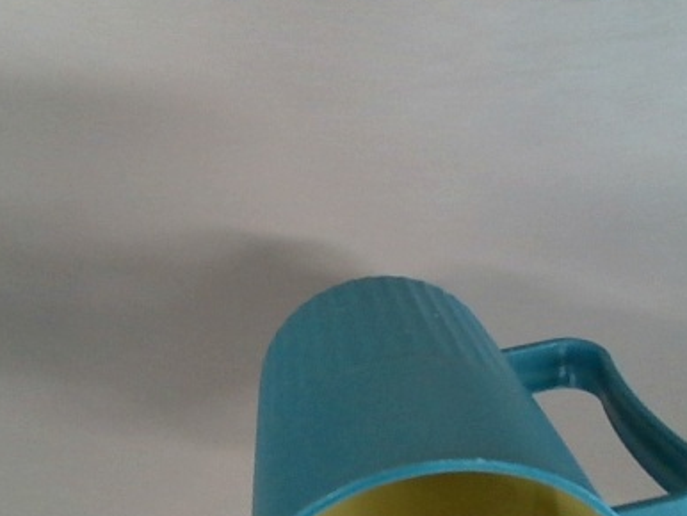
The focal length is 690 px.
(1) Is the camera more than 6.5 in away from pixel <6, 331>?
A) Yes
B) No
Solution: A) Yes
(2) distance from pixel <344, 397> to pixel <424, 22>?
A) 3 in
B) 7 in
Solution: B) 7 in
(3) What distance is pixel <607, 467> from the camera at?
A) 22 in
B) 13 in
Solution: B) 13 in
